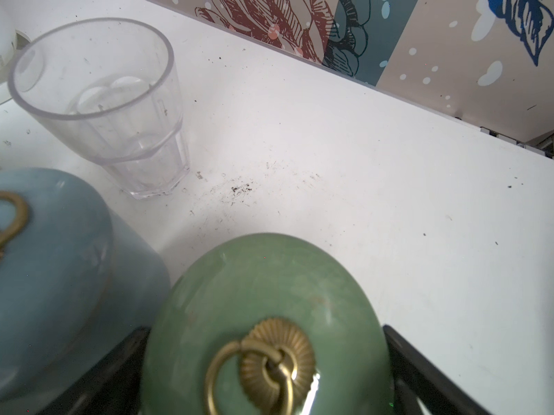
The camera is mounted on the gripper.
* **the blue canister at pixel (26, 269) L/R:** left
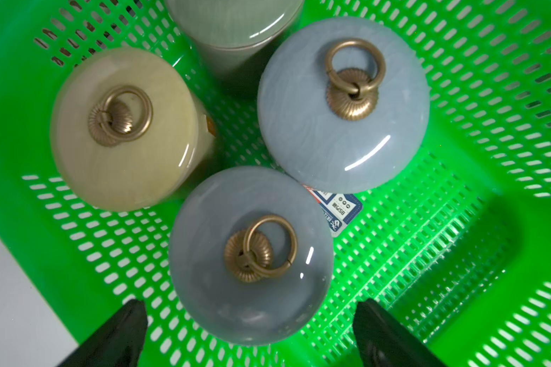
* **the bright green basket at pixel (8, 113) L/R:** left
